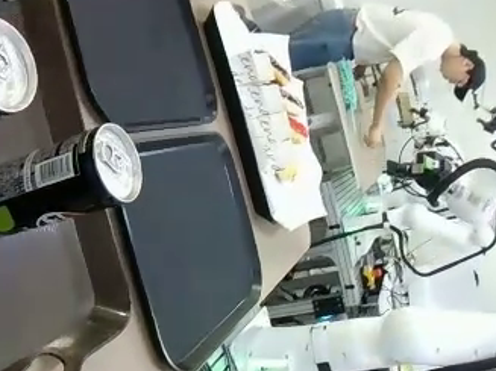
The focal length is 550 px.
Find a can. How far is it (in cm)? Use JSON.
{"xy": [88, 173], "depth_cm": 31.8}
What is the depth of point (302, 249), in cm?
115.8
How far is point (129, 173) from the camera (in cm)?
34.9
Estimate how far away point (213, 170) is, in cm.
78.2
